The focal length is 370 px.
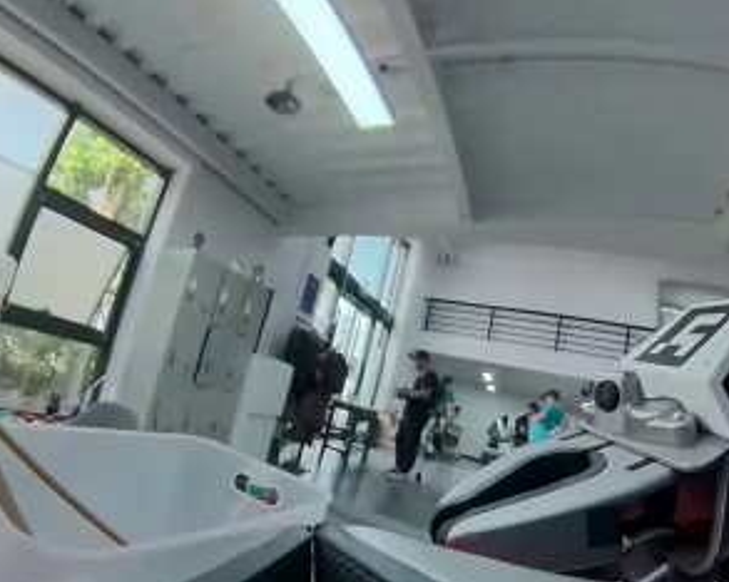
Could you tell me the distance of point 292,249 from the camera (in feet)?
13.739

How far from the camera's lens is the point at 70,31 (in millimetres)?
1746

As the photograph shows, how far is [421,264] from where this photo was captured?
4.717 meters

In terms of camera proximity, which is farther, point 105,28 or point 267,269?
point 267,269

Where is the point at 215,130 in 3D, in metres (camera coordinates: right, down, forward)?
(-1.217, -1.383, 2.943)

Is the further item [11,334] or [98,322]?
[98,322]

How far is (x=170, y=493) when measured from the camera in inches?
18.10

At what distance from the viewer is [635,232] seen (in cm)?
269.7

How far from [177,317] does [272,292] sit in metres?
1.043

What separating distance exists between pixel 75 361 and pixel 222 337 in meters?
1.232

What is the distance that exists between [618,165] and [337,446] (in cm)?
415.3

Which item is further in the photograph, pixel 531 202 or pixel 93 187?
pixel 531 202

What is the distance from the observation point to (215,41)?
202.2 cm

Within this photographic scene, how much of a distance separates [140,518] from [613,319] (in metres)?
4.667

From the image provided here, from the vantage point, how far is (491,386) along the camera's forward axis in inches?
169.64

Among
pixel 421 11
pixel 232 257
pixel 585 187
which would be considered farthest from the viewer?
pixel 232 257

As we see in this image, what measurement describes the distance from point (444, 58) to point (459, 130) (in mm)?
603

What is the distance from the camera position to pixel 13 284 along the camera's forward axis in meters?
1.956

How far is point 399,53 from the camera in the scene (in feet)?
6.527

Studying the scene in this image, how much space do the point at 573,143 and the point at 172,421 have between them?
3.349m

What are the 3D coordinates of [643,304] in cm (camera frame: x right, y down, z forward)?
(313.4, 8.6, 385.3)

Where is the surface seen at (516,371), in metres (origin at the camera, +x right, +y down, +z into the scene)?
(1.781, 0.909, 4.253)

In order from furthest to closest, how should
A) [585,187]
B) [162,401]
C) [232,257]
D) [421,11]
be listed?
[232,257] > [585,187] > [162,401] > [421,11]
